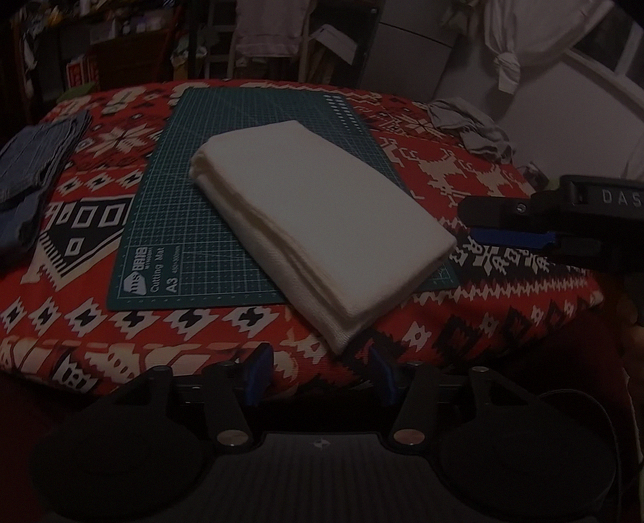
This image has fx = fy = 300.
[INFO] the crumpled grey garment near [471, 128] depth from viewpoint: 48.3cm
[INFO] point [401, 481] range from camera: 4.4cm
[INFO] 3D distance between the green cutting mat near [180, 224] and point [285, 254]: 11.2cm
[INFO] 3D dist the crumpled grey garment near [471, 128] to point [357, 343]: 51.5cm
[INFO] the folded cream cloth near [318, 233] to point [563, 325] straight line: 33.2cm
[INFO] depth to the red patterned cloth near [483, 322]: 24.5cm
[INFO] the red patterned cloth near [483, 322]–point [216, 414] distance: 24.9cm
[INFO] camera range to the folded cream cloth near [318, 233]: 20.2cm
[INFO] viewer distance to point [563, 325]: 28.5cm
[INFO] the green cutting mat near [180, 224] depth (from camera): 24.0cm
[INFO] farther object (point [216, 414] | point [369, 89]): point [369, 89]
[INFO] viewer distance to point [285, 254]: 20.1cm
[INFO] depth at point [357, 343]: 21.1cm
